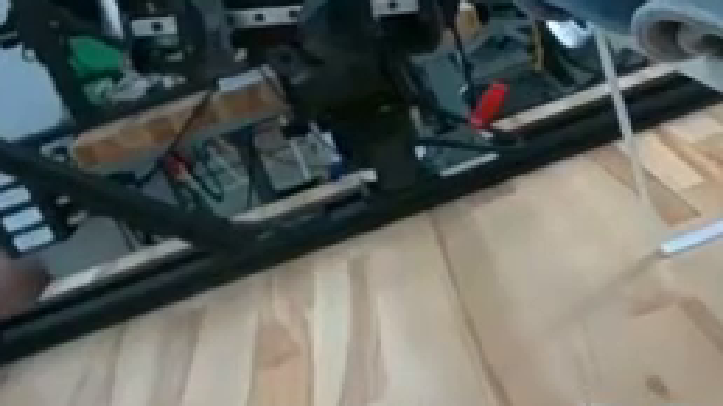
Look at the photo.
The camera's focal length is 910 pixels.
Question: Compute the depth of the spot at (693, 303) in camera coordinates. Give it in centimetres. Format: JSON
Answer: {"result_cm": 48.0}

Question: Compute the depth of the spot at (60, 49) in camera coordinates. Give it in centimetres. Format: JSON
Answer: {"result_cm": 234.7}

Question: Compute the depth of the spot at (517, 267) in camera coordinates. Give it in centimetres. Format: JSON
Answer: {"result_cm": 61.9}

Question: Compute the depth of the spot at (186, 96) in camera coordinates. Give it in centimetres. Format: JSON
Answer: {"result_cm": 203.5}

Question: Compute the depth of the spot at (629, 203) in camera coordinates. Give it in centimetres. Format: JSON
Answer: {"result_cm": 64.4}

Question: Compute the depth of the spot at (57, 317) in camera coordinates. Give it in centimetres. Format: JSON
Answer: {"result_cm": 84.0}

